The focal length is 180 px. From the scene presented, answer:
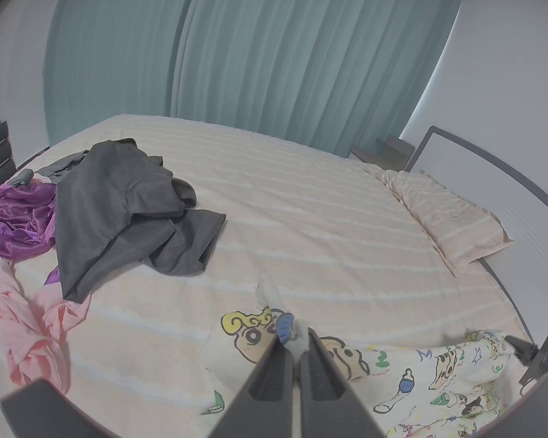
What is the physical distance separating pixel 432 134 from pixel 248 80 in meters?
1.285

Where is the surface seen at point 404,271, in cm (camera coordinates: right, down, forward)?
(31.3, 12.4, 36.6)

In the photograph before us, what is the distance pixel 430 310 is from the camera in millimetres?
283

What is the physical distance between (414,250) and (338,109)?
116.4 centimetres

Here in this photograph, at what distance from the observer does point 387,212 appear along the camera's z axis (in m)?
0.605

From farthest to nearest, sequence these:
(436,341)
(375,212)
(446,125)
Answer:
(446,125) > (375,212) > (436,341)

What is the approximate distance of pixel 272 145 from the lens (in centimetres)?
87.9

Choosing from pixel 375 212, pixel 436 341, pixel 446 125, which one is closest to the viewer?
pixel 436 341

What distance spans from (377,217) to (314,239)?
0.308 m

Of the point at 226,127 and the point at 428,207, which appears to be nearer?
the point at 428,207

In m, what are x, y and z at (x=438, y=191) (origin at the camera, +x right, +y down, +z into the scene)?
(0.853, -0.164, 0.735)

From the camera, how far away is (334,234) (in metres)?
0.415

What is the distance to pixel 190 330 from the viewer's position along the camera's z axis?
195 millimetres

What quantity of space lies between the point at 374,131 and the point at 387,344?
5.258 ft

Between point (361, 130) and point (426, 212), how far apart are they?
1.024 meters

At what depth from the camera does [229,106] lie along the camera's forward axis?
1169mm

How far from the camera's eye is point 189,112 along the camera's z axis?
1.172 m

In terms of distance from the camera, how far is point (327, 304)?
0.265m

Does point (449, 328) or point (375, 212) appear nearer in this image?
point (449, 328)

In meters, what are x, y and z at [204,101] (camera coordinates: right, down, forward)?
(-0.496, -0.816, 1.138)

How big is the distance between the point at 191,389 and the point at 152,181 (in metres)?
0.307

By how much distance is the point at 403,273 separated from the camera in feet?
1.186
